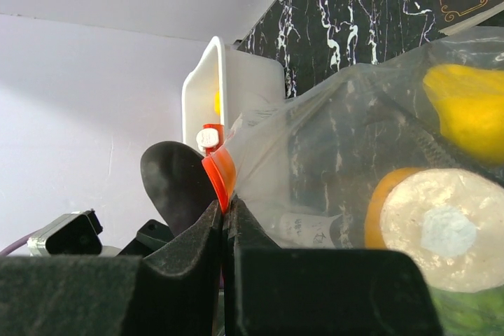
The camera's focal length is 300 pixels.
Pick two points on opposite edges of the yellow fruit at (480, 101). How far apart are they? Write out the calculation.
True size ≈ 8.0 cm
Edges: (480, 69), (480, 161)
Size in pixels = 161 - 69 = 92 px
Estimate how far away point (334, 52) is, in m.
0.463
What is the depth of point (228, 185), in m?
0.135
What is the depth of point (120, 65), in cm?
75.9
